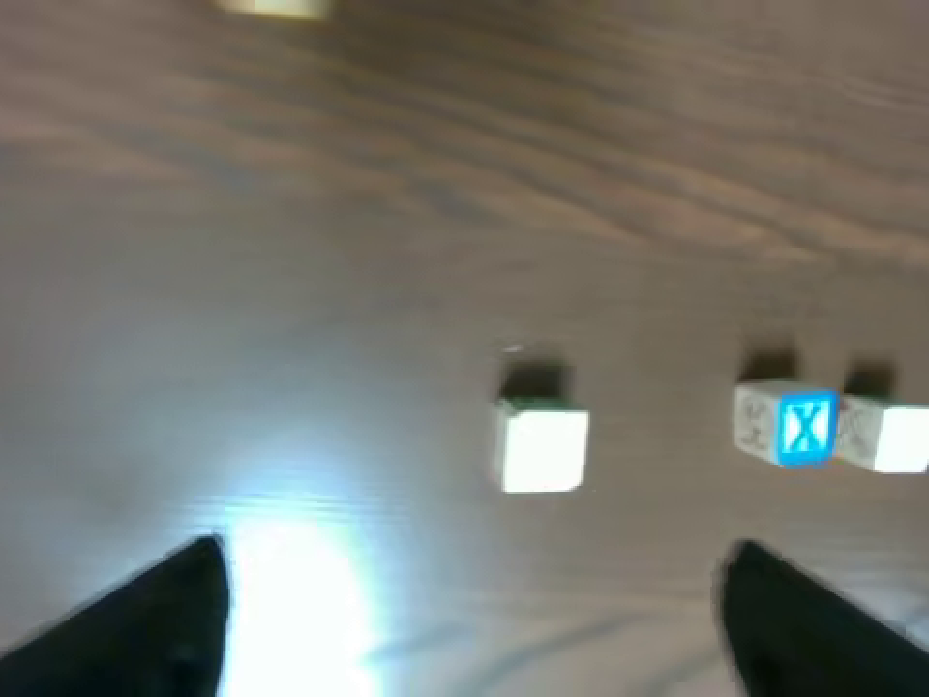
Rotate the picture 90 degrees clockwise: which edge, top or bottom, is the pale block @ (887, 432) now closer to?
bottom
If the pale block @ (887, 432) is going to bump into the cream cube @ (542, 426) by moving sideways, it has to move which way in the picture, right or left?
left
